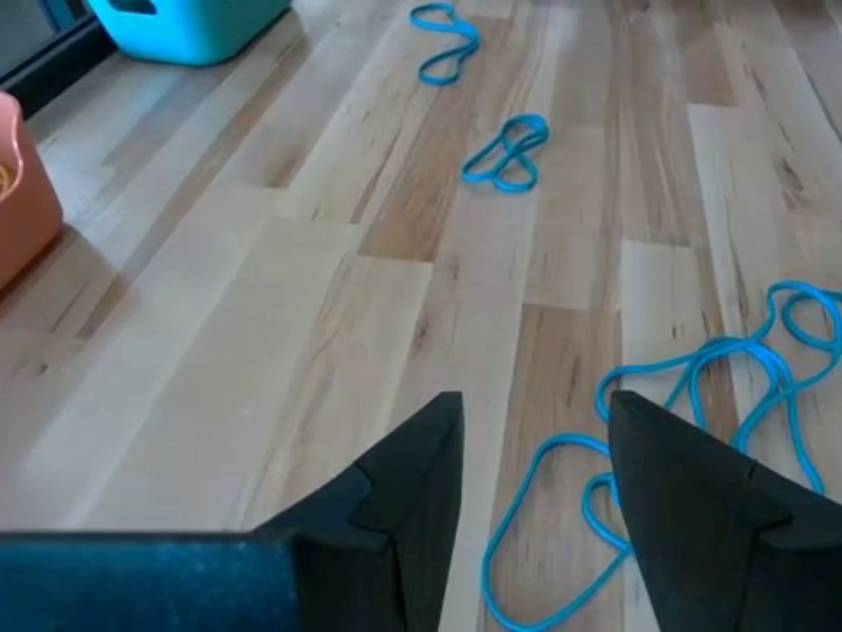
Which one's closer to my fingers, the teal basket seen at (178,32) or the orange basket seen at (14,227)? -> orange basket
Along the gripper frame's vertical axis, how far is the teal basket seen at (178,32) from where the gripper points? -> up by 4.2 inches
